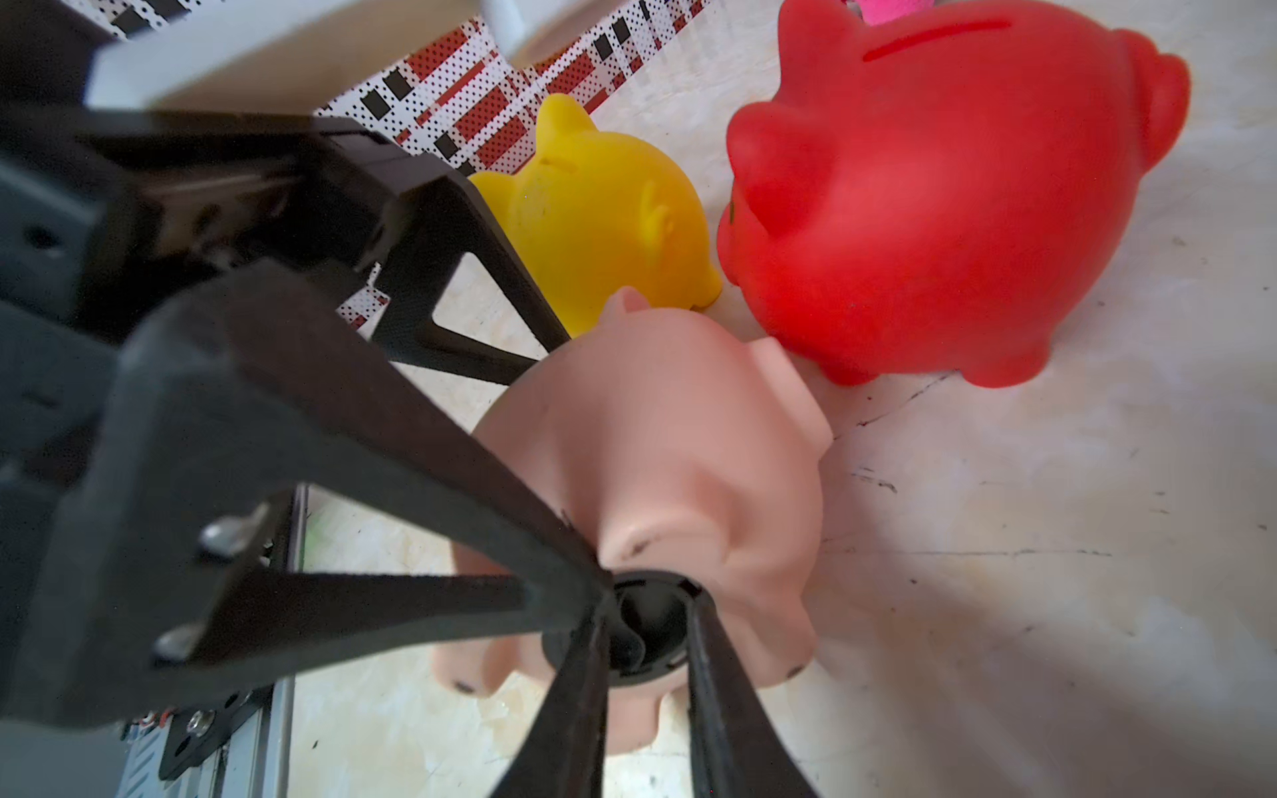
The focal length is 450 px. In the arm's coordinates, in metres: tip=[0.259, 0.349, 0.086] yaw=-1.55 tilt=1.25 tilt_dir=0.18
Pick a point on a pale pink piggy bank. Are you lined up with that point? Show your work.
Pale pink piggy bank: pixel (662, 430)
Spot straight below the gripper: (678, 667)
Gap right in the picture ≈ 0.014 m, after correcting for the viewing angle (in raw pixels, the point is left of the landing spot)
Gap up in the picture ≈ 0.036 m
Picture right, in the arm's axes = (cos(yaw), sin(yaw)) = (cos(-1.55), sin(-1.55)) = (0.021, -1.000)
Picture up, in the arm's axes = (-sin(yaw), cos(yaw)) = (1.000, 0.021)
Move = gap right × picture right + gap up × picture up = 0.014 × (0.021, -1.000) + 0.036 × (1.000, 0.021) = (0.036, -0.013) m
Target = tip + move = (0.259, 0.349) + (0.036, -0.013) = (0.295, 0.336) m
Length of the move = √(0.036² + (-0.013)²) = 0.038 m
Lined up (within 0.02 m)? 0.038 ≥ 0.02, so no
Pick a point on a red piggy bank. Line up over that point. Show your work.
Red piggy bank: pixel (946, 153)
Spot straight below the gripper: (678, 667)
Gap right in the picture ≈ 0.092 m
Gap up in the picture ≈ 0.085 m
Picture right, in the arm's axes = (cos(yaw), sin(yaw)) = (cos(-1.55), sin(-1.55)) = (0.021, -1.000)
Picture up, in the arm's axes = (-sin(yaw), cos(yaw)) = (1.000, 0.021)
Move = gap right × picture right + gap up × picture up = 0.092 × (0.021, -1.000) + 0.085 × (1.000, 0.021) = (0.087, -0.090) m
Target = tip + move = (0.259, 0.349) + (0.087, -0.090) = (0.346, 0.259) m
Length of the move = √(0.087² + (-0.090)²) = 0.125 m
Already lined up (within 0.02 m)? 0.125 ≥ 0.02, so no
